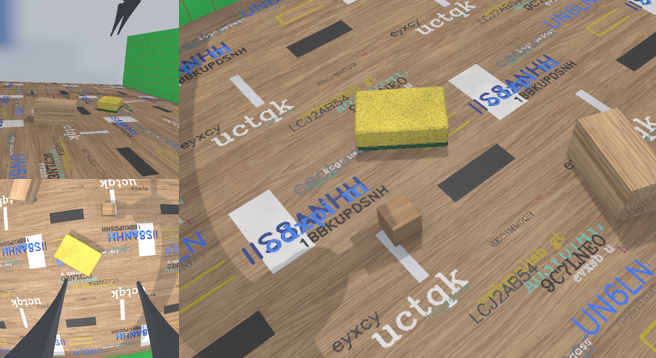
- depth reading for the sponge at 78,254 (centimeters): 40.5
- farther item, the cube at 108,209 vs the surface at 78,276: surface at 78,276
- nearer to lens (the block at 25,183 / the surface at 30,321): block at 25,183
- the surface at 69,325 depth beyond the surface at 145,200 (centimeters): 7.3
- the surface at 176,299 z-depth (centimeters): 46.5
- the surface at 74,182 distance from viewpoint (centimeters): 40.0
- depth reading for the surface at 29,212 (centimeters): 41.6
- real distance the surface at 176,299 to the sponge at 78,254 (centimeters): 35.2
